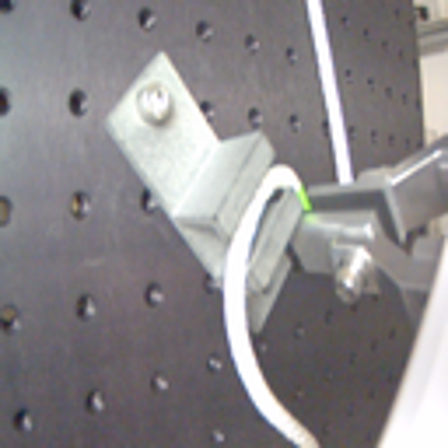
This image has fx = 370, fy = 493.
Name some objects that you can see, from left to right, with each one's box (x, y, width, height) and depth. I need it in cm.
- gray metal bracket: [105, 52, 196, 280], 12.2 cm
- silver screw: [136, 84, 36, 42], 11.6 cm

